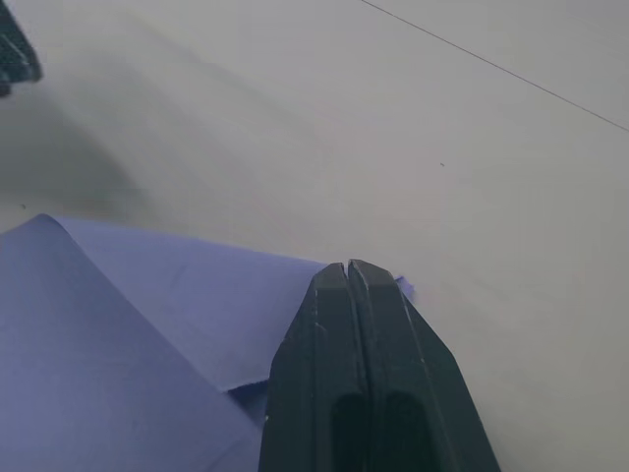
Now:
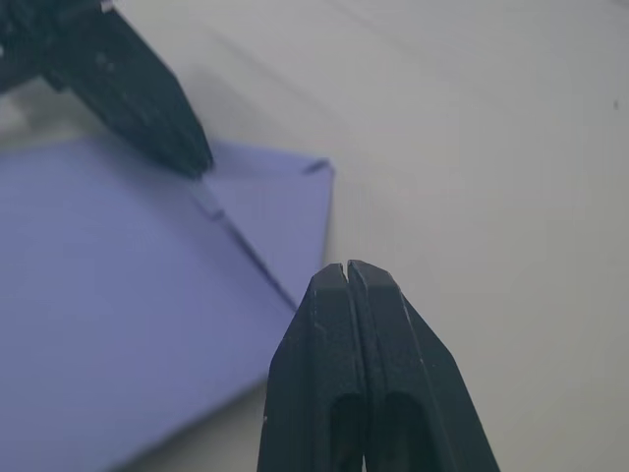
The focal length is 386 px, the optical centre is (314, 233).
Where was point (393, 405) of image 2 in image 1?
on the gripper
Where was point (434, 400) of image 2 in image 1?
on the gripper
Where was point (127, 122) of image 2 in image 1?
moved
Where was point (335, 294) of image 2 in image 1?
on the gripper
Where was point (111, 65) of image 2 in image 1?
moved
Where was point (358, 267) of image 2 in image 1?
on the gripper
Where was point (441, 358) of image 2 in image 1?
on the gripper
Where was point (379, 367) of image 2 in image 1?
on the gripper
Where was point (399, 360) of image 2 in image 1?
on the gripper
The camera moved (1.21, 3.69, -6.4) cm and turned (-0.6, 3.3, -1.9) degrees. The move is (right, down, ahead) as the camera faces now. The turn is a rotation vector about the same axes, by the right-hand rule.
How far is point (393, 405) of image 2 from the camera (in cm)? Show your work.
Same point in image 1: it moves with the camera, so can't triangulate
Depth by eye ≈ 5.7 cm
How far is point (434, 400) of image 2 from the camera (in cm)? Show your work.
Same point in image 1: it moves with the camera, so can't triangulate
Depth by eye ≈ 5.7 cm
